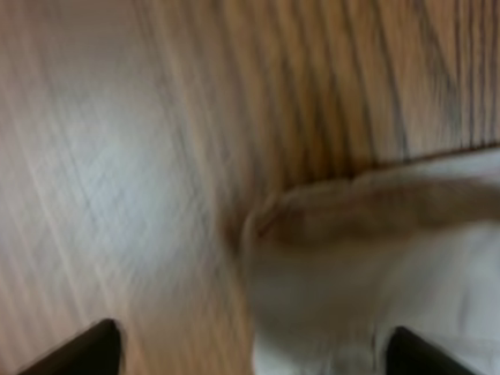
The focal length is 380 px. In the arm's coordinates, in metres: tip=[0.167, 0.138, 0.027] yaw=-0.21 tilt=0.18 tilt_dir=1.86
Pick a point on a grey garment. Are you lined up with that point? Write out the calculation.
Grey garment: pixel (461, 248)
Where the gripper would land: (263, 275)
Gap right in the image: about 0.064 m
Gap up in the image: about 0.014 m
Image right, in the arm's axes = (cos(yaw), sin(yaw)) = (cos(-0.21), sin(-0.21)) = (0.978, -0.208)
Image up, in the arm's axes = (-sin(yaw), cos(yaw)) = (0.208, 0.978)
Move = gap right * image right + gap up * image up = 0.064 * (0.978, -0.208) + 0.014 * (0.208, 0.978) = (0.066, 0.000) m
Goal = tip + move = (0.167, 0.138) + (0.066, 0.000) = (0.233, 0.138) m
Length of the move = sqrt(0.066^2 + 0.000^2) = 0.066 m
Lined up (within 0.02 m)? 0.066 >= 0.02, so no
